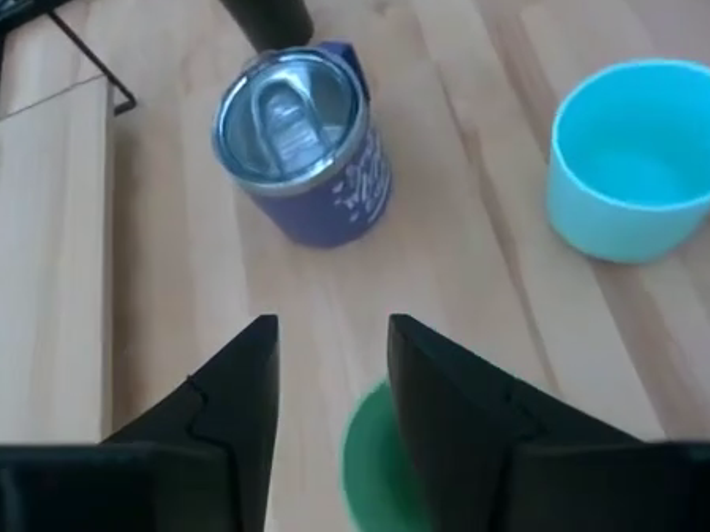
To shift a digital zoom from framing the dark tumbler to framing the cyan mug, which horizontal direction must the view pan in the image, left or right?
A. right
B. left
Answer: A.
If I drag the cyan mug straight away from the dark tumbler, which way does it move in the image, right or left?
A. left
B. right
Answer: B.
